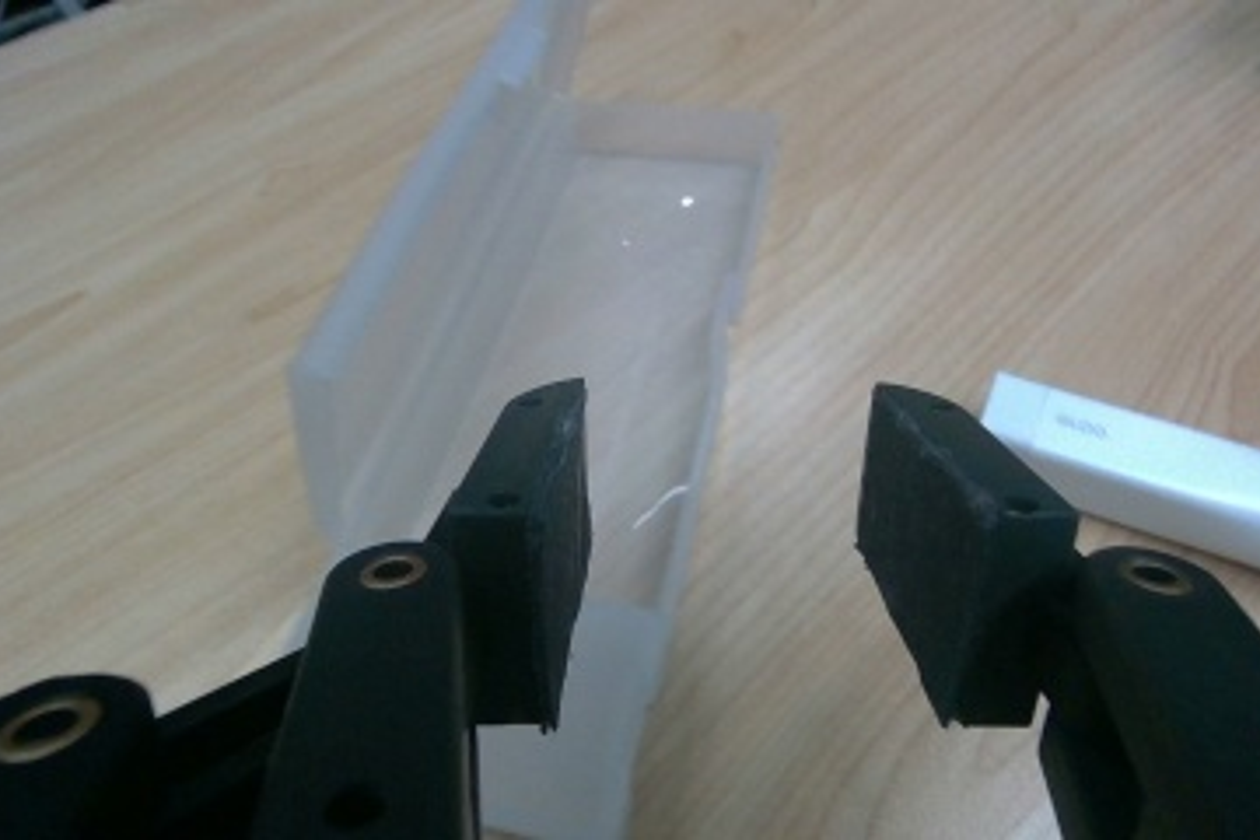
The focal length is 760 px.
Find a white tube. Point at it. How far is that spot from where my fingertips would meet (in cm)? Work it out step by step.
Where the fingertips would meet: at (722, 471), depth ≈ 11.4 cm
White tube: at (1223, 498), depth ≈ 15.7 cm
Ahead = object depth - fingertip depth = 15.7 - 11.4 = 4.3 cm
Right of the fingertips ≈ 10.8 cm
Down from the fingertips ≈ 0.9 cm
Total distance = √(ahead² + right² + down²) = √(4.3² + 10.8² + 0.9²) = 11.7 cm
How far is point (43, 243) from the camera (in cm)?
26.1
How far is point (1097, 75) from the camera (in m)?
0.274
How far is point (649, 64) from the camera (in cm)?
29.7
